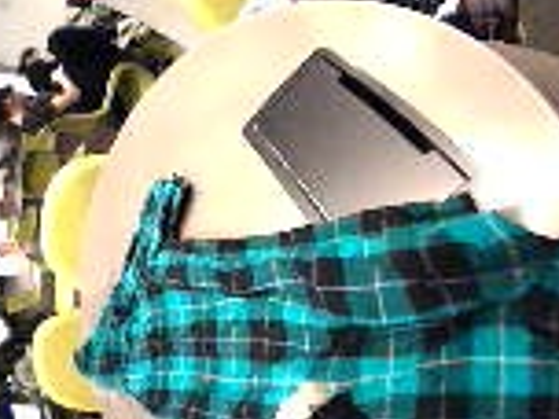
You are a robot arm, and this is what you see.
Q1. What's the distance to the point at column 321, row 211 from the camera position? Use centimeters. A rough figure will do. Number only.
A1. 26

Q2. what depth is the point at column 531, row 376 at
Use centimeters. A rough figure will do. Number only.
A2. 12

Q3. Tell me how far into the scene the point at column 336, row 332 sits, measured from the camera. Use centimeters. A rough figure will do. Number only.
A3. 21

Q4. Where along the depth axis is the point at column 229, row 409, counting from the camera? Use centimeters. A rough figure will do. Number only.
A4. 22

Q5. How far does the point at column 226, row 90 lie from the point of view of this shot? Use centimeters. A rough figure will do. Number only.
A5. 38

Q6. need distance the point at column 226, row 90 to the point at column 336, row 332
Use centimeters. A rough figure will do. Number only.
A6. 34

Q7. Along the viewing direction, how far away is the point at column 490, row 86? Use centimeters. A rough figure will do. Number only.
A7. 19

Q8. is the point at column 292, row 281 closer than 30 centimeters to the camera
A8. yep

